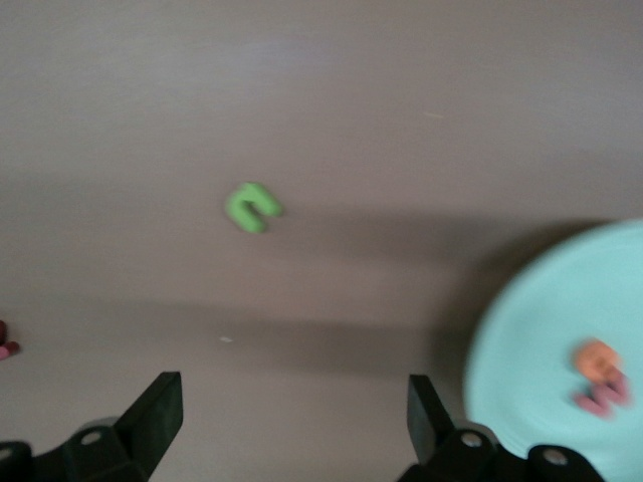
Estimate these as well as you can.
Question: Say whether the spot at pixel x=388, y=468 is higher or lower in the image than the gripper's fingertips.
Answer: The spot at pixel x=388, y=468 is lower in the image.

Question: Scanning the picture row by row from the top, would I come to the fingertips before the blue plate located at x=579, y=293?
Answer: No.

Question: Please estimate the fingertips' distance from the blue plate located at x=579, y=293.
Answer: 19.1 centimetres, roughly.

